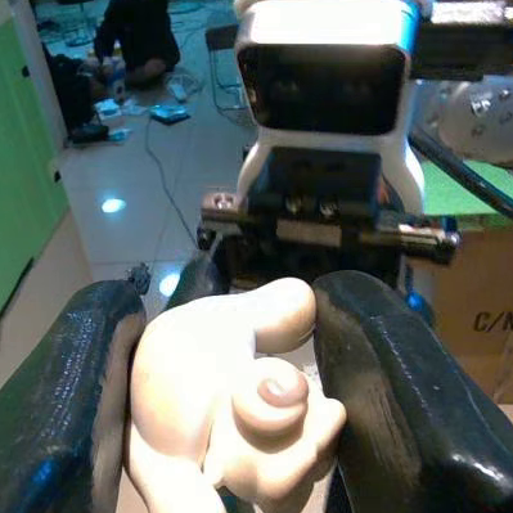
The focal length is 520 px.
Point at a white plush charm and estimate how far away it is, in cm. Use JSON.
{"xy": [230, 419], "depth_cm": 7.9}
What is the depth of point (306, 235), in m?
0.155
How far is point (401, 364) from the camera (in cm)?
6.7
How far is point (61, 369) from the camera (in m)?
0.070
